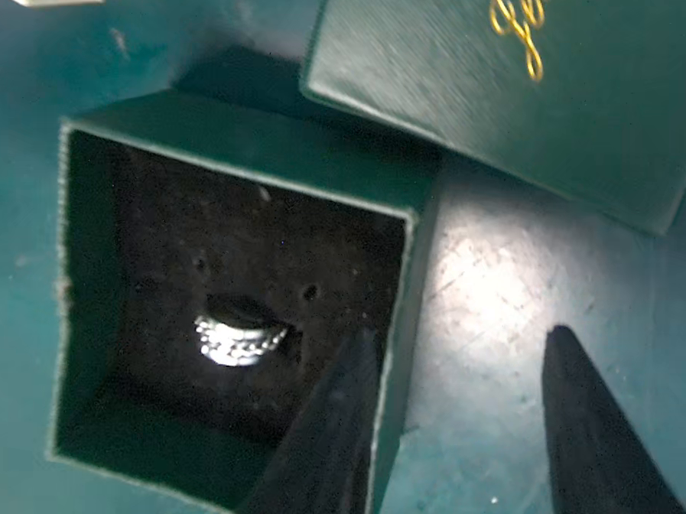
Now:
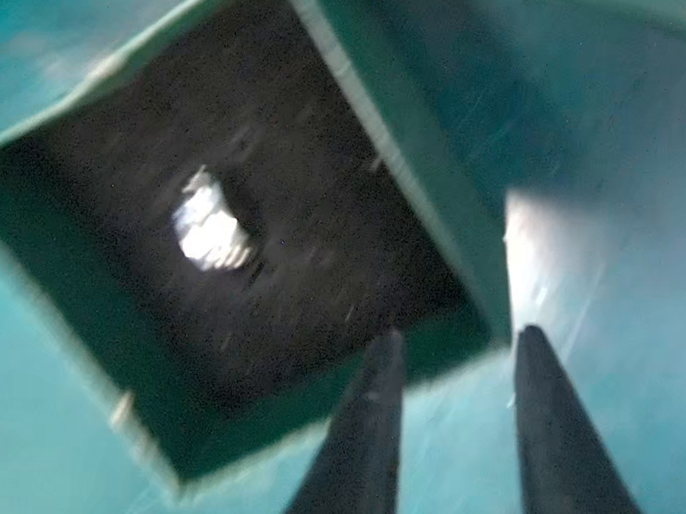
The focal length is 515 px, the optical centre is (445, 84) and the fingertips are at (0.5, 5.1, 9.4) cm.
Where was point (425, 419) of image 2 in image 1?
[409, 502]
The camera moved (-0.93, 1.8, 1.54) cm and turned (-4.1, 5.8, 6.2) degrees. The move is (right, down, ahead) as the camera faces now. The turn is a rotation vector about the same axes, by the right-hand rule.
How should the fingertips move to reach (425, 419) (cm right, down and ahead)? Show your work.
Match in image 1: (409, 502)
Lens distortion: small, but non-square pixels can throw off triangulation
Estimated depth ≈ 14.0 cm
Right of the camera ≈ -0.6 cm
Down from the camera ≈ 8.5 cm
Offset = (right, down, depth) - fingertips = (-0.6, 8.5, 14.0) - (0.5, 5.1, 9.4) = (-1.1, 3.4, 4.6) cm
If I closed now, would that point be between the fingertips? no
